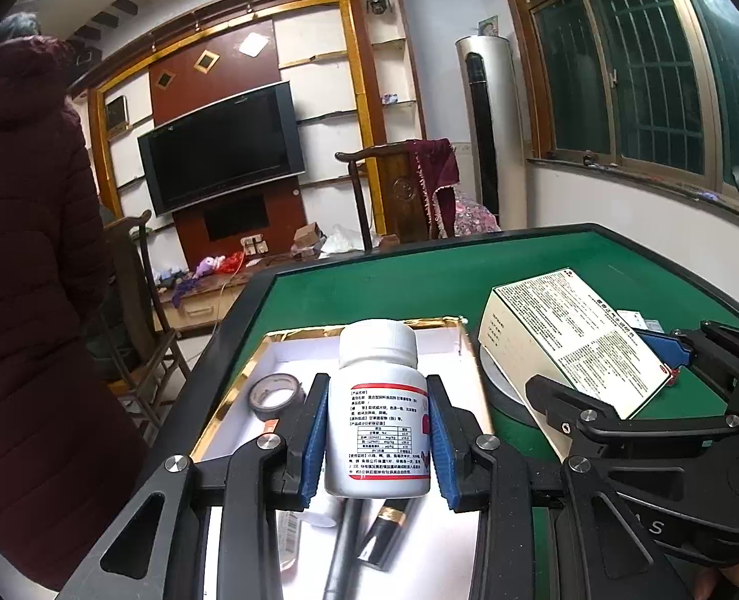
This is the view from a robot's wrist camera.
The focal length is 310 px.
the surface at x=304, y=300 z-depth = 532 millimetres.
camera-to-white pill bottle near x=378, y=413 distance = 86 millimetres.
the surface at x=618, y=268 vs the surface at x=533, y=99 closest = The surface at x=618, y=268.
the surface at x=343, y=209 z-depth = 2220 millimetres.
